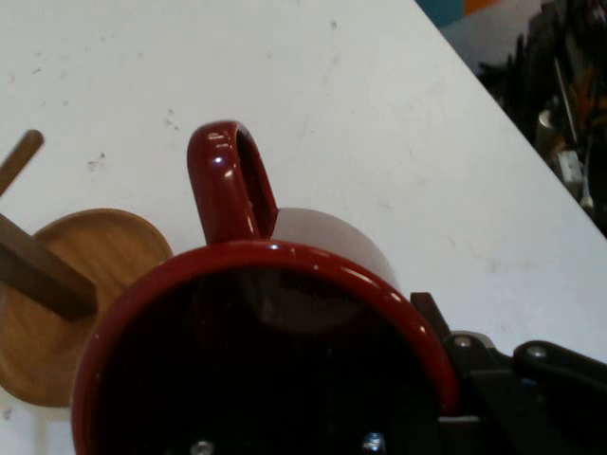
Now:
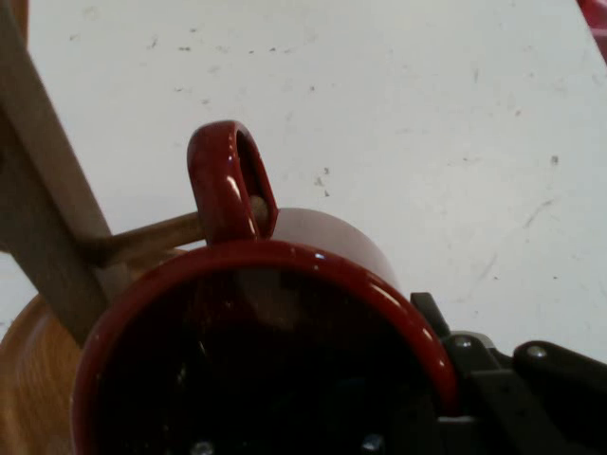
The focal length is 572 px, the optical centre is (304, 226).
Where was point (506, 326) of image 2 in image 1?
[323, 157]
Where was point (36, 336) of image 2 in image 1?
[0, 307]
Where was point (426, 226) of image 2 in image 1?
[251, 115]
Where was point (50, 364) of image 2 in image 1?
[16, 319]
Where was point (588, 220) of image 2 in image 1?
[366, 57]
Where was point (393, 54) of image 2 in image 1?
out of view
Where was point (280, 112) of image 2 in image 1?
[121, 81]
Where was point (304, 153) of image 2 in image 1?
[149, 102]
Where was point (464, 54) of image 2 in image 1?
out of view
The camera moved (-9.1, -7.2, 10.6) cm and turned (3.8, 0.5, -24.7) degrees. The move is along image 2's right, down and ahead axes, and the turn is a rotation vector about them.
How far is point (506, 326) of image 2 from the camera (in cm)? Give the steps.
Match in image 1: (323, 157)
Lens distortion: small
Without the rotation = (323, 157) rotated by (-3.8, -0.5, 24.7) degrees = (337, 207)
Disparity in x = 337 - 506 = -169 px
Pixels from centre = 337 - 304 = 33 px
Depth = (focal length * move right - pixels from centre * move ahead) / disparity = (572 * (-9.1) - 33 * 10.6) / (-169) = (-5205.2 - 349.8) / (-169) = -5555 / (-169) = 32.9 cm
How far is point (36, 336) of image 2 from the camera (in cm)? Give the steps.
Match in image 1: (0, 307)
Lens distortion: small
Without the rotation = (0, 307) rotated by (-3.8, -0.5, 24.7) degrees = (-22, 208)
Disparity in y = 208 - 336 = -128 px
Pixels from centre = 208 - 226 = -18 px
Depth = (focal length * move down - pixels from centre * move ahead) / disparity = (572 * (-7.2) - (-18) * 10.6) / (-128) = (-4118.4 - (-190.8)) / (-128) = -3927.6 / (-128) = 30.7 cm
